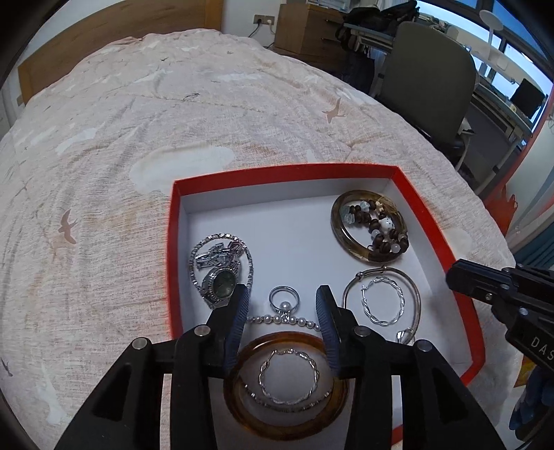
- Determine whether pixel (x=243, y=139) is positioned farther from the camera than pixel (x=225, y=369). (Y/N)
- Y
- Assess if pixel (x=289, y=321) is at a larger distance from the camera than pixel (x=422, y=247). (Y/N)
- N
- Looking at this photo, what's the depth of pixel (x=205, y=274), in centimetres? Round it.
- 14 cm
- Which one is deeper in the image, pixel (x=350, y=179) or pixel (x=198, y=309)?
- Pixel (x=350, y=179)
- Could you work out the distance between pixel (x=422, y=247) and pixel (x=225, y=369), in centimetres? Round it.
- 19 cm
